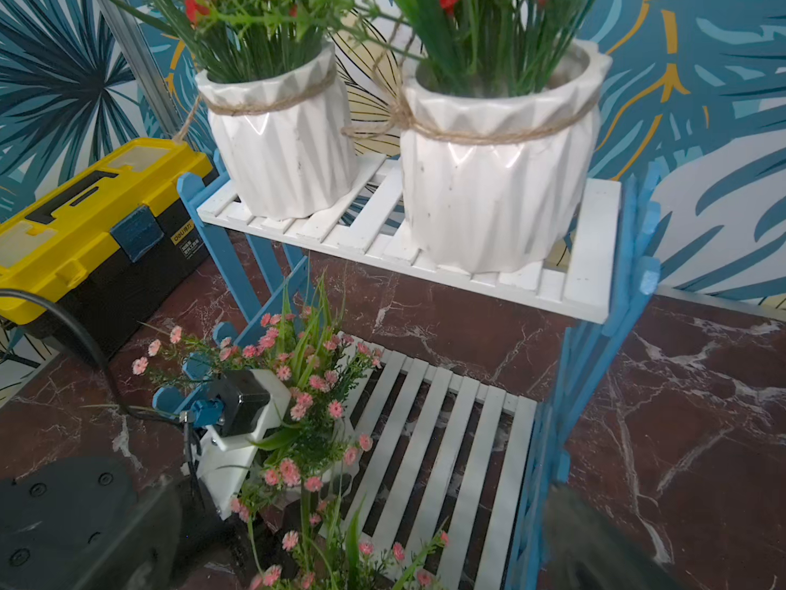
Prompt: Looking at this frame, how far are the fingertips from the white pot near x=491, y=199? A rough figure will do. Answer in a sentence.
Response: Measured from the fingertips, the white pot near x=491, y=199 is 0.12 m away.

